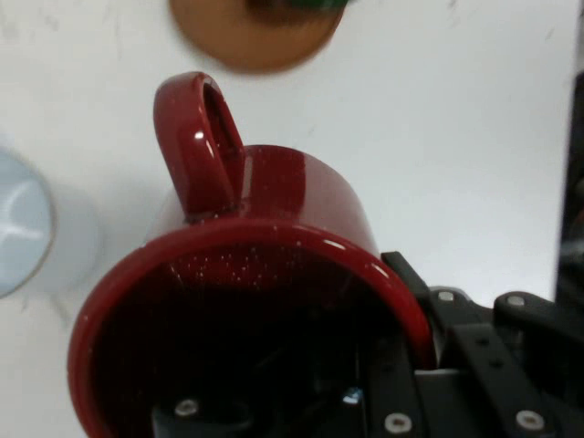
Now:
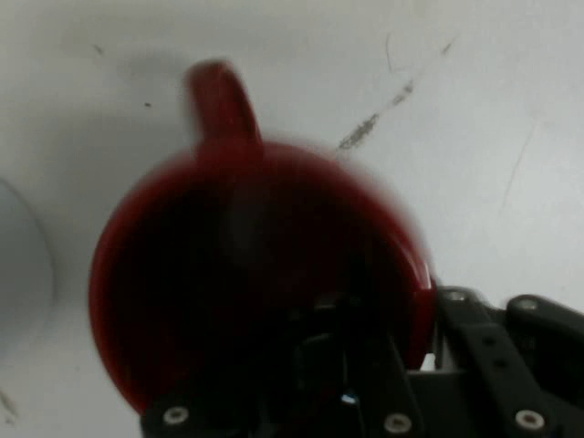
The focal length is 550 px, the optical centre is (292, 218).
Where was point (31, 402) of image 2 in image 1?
[70, 317]
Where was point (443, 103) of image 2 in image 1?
[312, 155]
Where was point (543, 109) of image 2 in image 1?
[366, 159]
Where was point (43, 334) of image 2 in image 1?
[84, 273]
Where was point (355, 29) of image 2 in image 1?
[267, 117]
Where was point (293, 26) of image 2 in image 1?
[235, 115]
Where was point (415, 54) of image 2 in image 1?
[298, 130]
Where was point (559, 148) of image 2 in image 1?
[376, 180]
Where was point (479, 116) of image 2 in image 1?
[332, 162]
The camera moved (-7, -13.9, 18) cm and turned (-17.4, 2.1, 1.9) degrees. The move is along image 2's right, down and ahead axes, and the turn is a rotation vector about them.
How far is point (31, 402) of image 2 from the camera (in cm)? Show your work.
Match in image 1: (70, 317)
Lens distortion: small
With the camera's turn undone = (70, 317) rotated by (17.4, -2.1, -1.9) degrees = (49, 157)
Disparity in y = 157 − 402 = -245 px
Pixels from centre = 157 − 218 = -61 px
Depth = (focal length × move down − pixels from centre × move ahead) / disparity = (550 × (-13.9) − (-61) × 18) / (-245) = (-7645 − (-1098)) / (-245) = -6547 / (-245) = 26.7 cm
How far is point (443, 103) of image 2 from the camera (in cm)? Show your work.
Match in image 1: (312, 155)
Lens distortion: small
With the camera's turn undone = (312, 155) rotated by (17.4, -2.1, -1.9) degrees = (287, -26)
Disparity in x = 287 − 443 = -156 px
Pixels from centre = 287 − 292 = -5 px
Depth = (focal length × move right − pixels from centre × move ahead) / disparity = (550 × (-7) − (-5) × 18) / (-156) = (-3850 − (-90)) / (-156) = -3760 / (-156) = 24.1 cm
